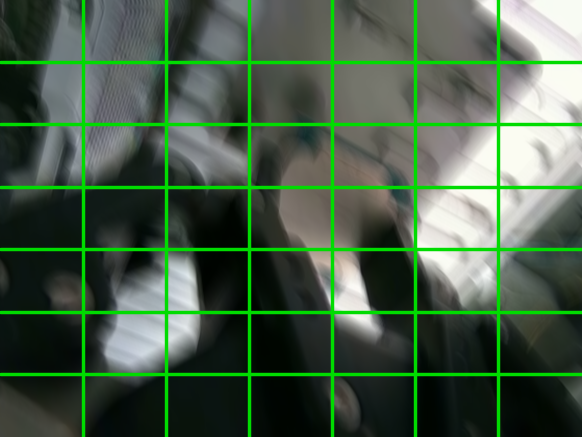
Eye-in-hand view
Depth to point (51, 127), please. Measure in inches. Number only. 8.9
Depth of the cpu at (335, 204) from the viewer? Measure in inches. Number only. 5.7
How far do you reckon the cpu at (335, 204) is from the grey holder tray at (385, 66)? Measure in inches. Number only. 9.4
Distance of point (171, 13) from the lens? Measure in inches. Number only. 11.5
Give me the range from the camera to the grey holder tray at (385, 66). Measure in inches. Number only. 13.5
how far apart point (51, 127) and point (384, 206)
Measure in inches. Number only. 7.4
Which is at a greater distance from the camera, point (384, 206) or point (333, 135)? point (333, 135)
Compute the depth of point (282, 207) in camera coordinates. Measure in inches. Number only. 5.7
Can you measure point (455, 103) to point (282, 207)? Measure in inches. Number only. 10.6
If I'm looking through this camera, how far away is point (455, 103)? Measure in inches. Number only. 13.9
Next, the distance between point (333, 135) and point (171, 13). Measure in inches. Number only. 6.5
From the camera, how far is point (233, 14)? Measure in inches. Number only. 13.2
